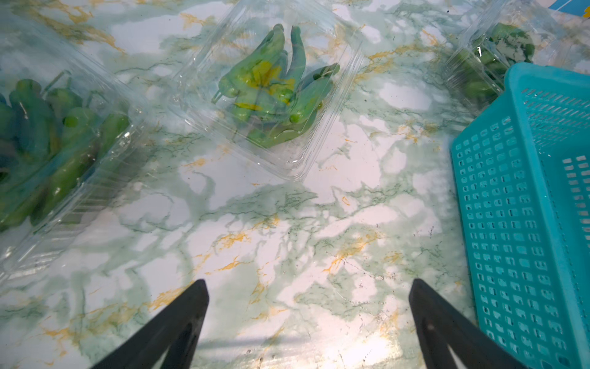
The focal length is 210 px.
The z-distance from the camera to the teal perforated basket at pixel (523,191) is 19 cm.
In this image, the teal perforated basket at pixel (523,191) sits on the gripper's right.
